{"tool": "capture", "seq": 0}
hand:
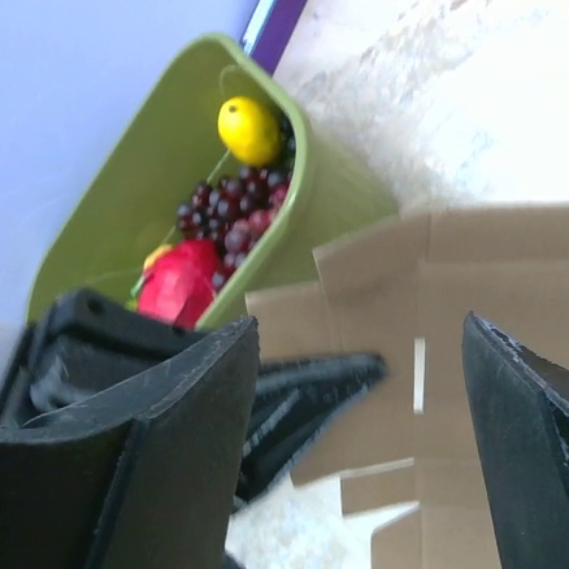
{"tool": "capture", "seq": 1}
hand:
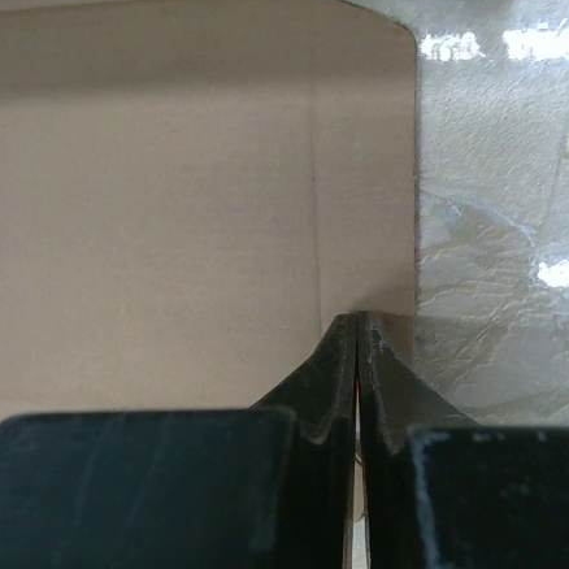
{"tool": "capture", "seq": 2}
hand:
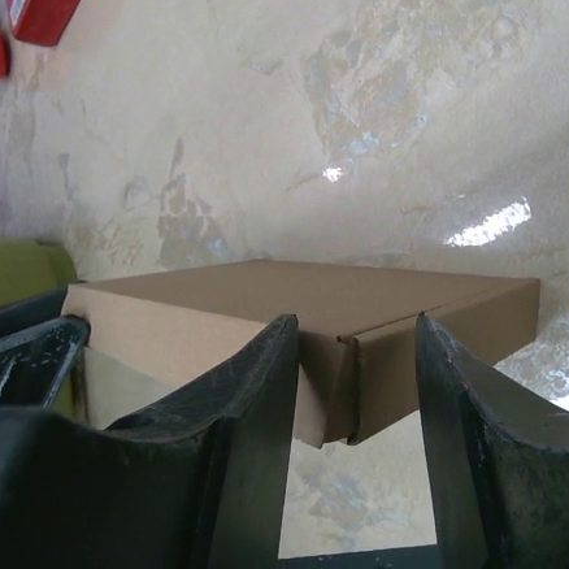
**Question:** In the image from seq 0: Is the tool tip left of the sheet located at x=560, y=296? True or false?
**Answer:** true

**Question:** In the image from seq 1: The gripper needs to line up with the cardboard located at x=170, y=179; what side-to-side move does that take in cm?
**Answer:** left 5.7 centimeters

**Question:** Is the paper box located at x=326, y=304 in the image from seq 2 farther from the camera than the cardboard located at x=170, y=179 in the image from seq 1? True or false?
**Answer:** true

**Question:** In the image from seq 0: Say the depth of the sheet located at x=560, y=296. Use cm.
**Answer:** approximately 19.0 centimeters

